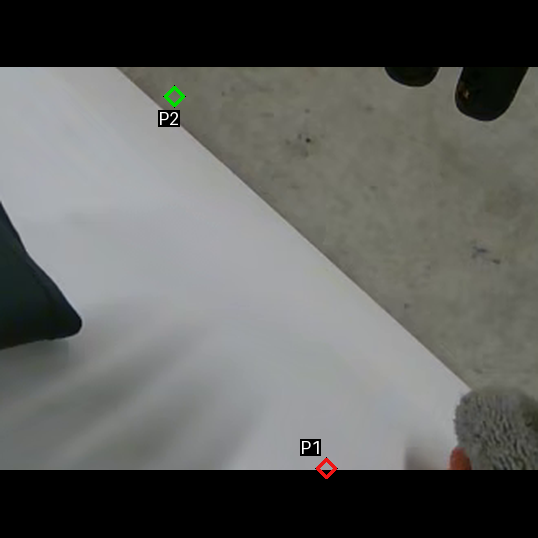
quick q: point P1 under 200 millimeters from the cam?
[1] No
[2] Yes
1
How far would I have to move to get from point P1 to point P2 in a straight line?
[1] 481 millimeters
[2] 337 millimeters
1
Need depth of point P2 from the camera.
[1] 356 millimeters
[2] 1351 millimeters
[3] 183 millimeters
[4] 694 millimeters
4
